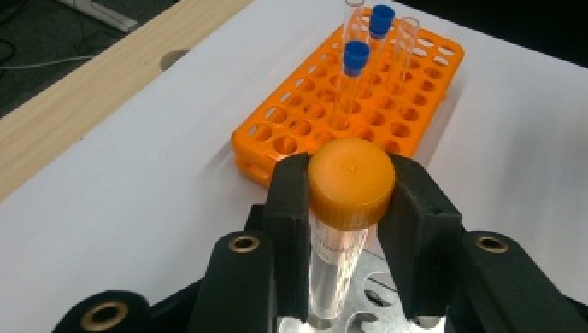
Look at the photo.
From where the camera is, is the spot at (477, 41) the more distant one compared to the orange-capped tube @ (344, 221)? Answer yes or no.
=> yes
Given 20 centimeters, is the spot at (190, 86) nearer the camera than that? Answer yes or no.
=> no
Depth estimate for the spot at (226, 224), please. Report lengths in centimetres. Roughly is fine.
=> 29 centimeters
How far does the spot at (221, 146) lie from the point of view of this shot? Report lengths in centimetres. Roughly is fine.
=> 34 centimeters
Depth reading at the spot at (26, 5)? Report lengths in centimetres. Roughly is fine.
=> 154 centimeters
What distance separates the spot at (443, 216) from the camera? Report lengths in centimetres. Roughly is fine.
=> 7 centimeters
